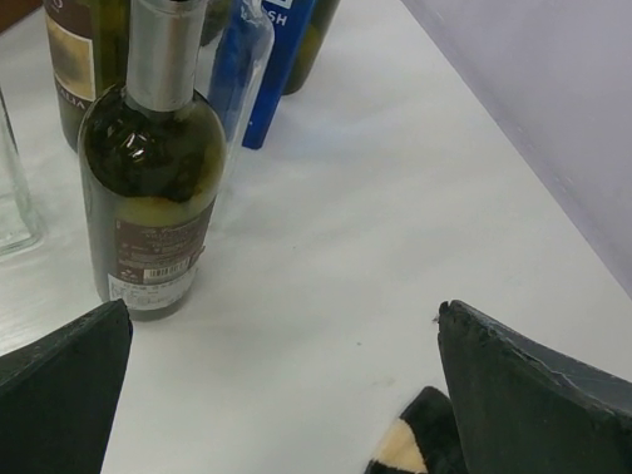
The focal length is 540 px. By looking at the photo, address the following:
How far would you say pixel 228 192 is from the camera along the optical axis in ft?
1.608

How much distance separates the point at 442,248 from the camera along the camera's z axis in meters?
0.536

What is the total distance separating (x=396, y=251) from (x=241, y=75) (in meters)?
0.248

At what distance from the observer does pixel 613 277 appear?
59.0 cm

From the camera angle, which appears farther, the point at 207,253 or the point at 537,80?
the point at 537,80

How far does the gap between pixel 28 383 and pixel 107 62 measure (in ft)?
1.048

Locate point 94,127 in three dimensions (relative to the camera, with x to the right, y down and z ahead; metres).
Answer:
(-0.106, -0.052, 0.254)

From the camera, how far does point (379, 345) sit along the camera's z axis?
465 mm

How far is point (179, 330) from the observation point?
0.417 meters

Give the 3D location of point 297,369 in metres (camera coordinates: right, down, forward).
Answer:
(-0.015, 0.106, 0.432)

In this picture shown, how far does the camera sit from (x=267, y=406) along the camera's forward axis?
410 millimetres

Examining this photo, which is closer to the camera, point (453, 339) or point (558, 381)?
point (558, 381)

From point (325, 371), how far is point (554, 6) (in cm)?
43.6

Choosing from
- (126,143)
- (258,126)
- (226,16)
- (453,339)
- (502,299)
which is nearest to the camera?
(453,339)

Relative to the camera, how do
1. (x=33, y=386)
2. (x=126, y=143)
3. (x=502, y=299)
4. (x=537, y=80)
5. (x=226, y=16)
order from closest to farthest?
(x=33, y=386), (x=126, y=143), (x=226, y=16), (x=502, y=299), (x=537, y=80)

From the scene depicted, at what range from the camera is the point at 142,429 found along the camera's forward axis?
0.374 metres

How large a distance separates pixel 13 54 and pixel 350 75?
34.0 centimetres

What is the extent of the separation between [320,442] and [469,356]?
1.031ft

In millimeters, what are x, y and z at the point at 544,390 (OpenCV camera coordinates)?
(37, 25, 89)

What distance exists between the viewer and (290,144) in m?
0.539

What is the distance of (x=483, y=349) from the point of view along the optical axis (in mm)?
117

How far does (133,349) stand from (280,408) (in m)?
0.120

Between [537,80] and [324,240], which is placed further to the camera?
[537,80]
